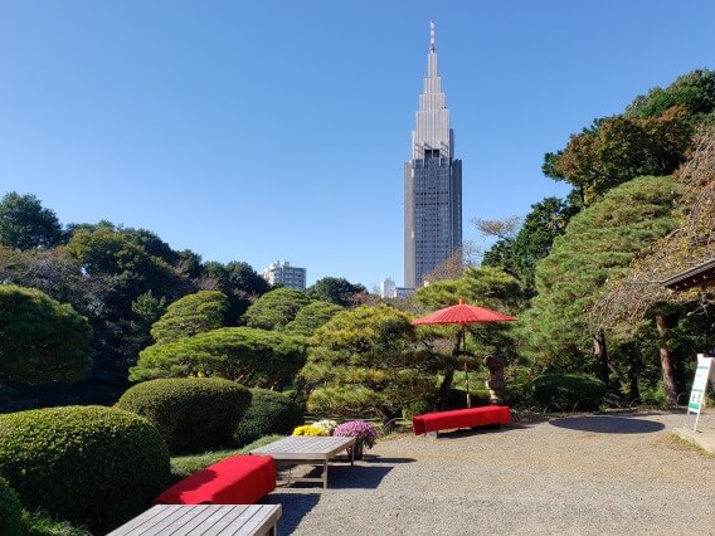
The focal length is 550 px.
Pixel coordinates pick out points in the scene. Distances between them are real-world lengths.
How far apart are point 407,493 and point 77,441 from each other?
10.1 ft

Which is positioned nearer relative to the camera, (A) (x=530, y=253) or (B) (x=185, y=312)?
(A) (x=530, y=253)

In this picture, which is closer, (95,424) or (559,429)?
(95,424)

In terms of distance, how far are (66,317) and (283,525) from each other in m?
12.8

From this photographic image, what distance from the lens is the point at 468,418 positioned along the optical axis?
9113 millimetres

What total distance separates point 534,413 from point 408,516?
7.54 meters

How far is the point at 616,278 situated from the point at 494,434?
4538mm

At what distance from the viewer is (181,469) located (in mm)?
6284

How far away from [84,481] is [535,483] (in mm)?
4325

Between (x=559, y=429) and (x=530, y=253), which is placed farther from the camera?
(x=530, y=253)

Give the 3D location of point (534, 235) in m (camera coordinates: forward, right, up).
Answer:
(20.19, 6.43, 1.17)

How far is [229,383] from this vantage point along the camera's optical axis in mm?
8620

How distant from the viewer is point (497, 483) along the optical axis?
5906 mm

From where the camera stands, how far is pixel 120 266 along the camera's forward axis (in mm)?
35778

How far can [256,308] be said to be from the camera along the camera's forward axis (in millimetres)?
30909

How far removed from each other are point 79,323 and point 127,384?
15.0 meters

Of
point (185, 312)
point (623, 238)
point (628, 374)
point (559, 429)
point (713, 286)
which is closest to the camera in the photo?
point (713, 286)

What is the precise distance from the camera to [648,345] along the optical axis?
1472 centimetres

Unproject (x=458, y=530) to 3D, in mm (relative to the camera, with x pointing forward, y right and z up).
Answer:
(4369, 797, -2066)

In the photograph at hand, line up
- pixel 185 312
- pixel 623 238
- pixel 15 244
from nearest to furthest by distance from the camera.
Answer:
1. pixel 623 238
2. pixel 185 312
3. pixel 15 244

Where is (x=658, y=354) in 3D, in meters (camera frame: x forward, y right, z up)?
(16.11, 8.74, -2.50)

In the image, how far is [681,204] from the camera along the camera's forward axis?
40.8ft

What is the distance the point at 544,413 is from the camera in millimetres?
11462
